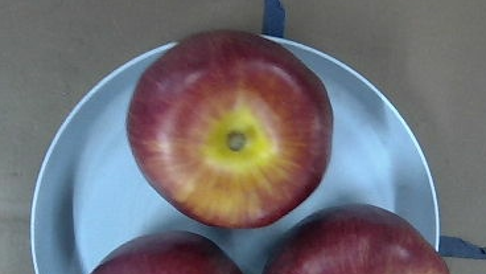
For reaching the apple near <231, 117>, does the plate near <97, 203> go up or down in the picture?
Up

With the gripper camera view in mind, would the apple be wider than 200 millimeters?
No

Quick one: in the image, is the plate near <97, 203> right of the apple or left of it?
Left

